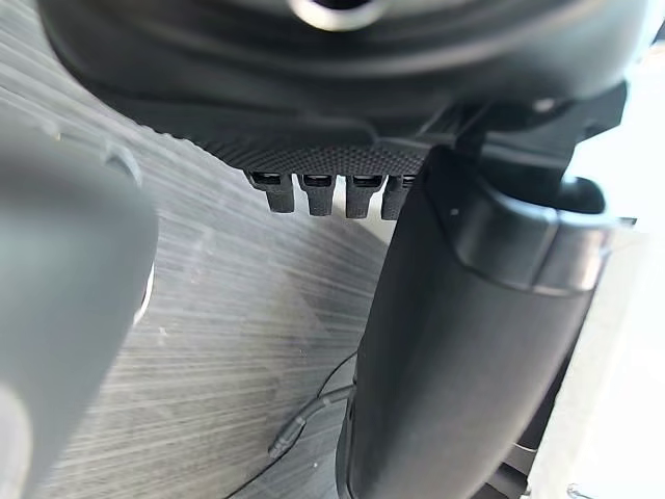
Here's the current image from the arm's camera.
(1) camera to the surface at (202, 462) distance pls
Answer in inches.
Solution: 32.8 in
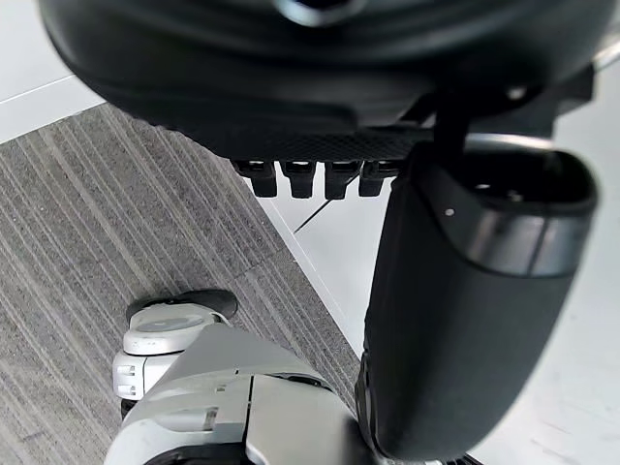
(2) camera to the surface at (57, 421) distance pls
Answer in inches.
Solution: 19.1 in
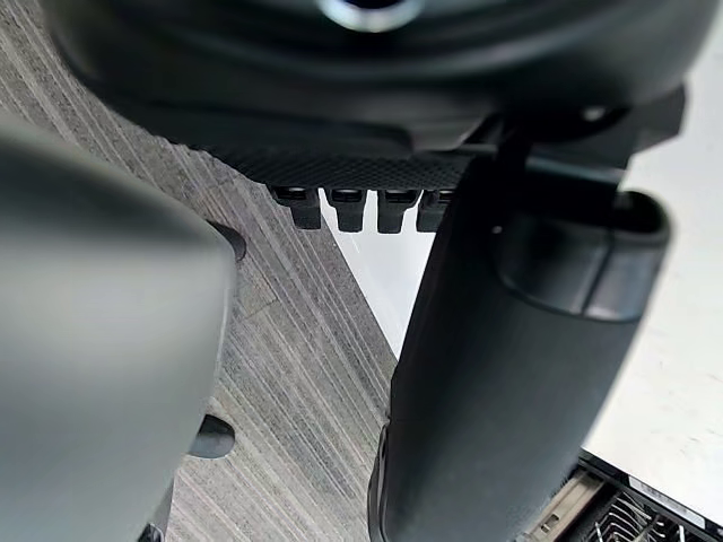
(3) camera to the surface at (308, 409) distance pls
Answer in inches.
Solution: 26.3 in
